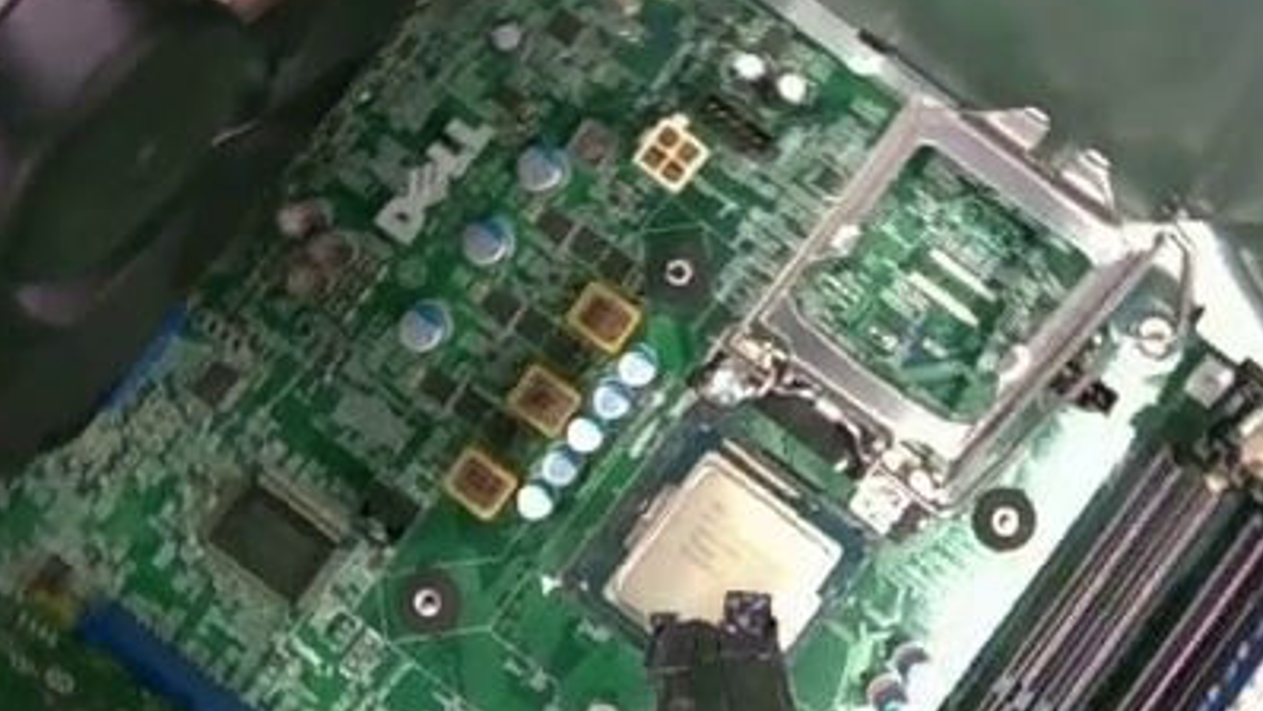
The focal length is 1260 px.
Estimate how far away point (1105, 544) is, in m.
0.23
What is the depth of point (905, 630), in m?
0.23
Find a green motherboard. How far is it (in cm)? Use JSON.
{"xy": [395, 353], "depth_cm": 23.2}
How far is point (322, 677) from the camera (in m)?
0.23
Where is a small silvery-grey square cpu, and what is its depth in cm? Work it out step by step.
Position in the image: (725, 550)
Endpoints: (656, 504), (795, 634)
Span in the image = sqrt((795 - 656)^2 + (634 - 504)^2) = 190 px
True span: about 3.4 cm
Distance from the camera = focal length * true span / span in the image = 1260 * 3.4 / 190 = 22.5 cm
